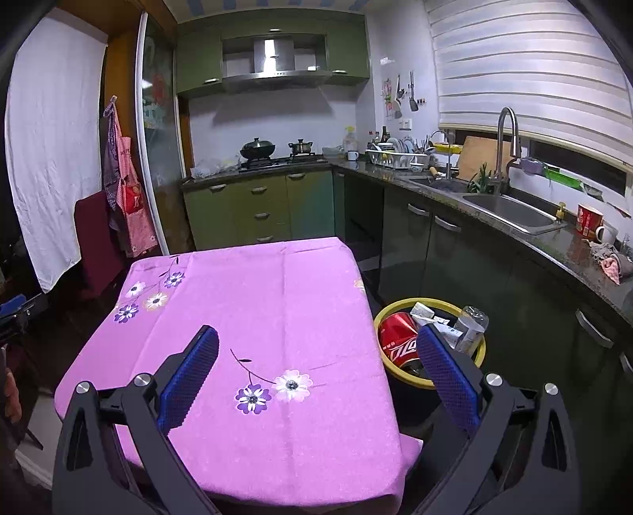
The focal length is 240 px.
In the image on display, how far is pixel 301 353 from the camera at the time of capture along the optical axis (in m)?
0.343

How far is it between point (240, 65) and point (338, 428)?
2.696m

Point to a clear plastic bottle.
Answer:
(471, 327)

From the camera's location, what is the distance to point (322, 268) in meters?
0.550

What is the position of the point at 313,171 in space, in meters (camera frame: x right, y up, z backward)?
(-0.011, 0.742, -1.907)

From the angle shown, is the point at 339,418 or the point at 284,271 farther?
the point at 284,271

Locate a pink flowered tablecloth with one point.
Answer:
(277, 301)

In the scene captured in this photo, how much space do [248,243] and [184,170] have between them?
35.57 inches

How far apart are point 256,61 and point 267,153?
0.922m

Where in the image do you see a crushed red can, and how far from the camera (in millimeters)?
(398, 337), 397 millimeters

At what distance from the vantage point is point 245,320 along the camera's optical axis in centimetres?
41.6

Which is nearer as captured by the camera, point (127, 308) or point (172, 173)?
point (127, 308)

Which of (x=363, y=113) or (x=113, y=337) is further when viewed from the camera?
(x=363, y=113)

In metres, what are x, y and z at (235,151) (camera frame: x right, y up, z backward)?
(-0.781, 1.086, -2.139)

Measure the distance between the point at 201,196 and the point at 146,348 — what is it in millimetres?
1707

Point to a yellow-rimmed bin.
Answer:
[396, 309]

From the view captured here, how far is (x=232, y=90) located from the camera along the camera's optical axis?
174.4 centimetres

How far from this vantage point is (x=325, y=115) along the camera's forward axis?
7.131 ft

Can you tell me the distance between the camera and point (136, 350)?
33.6cm

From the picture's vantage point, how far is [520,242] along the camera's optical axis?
18.06 inches

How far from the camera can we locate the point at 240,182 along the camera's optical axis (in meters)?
1.819
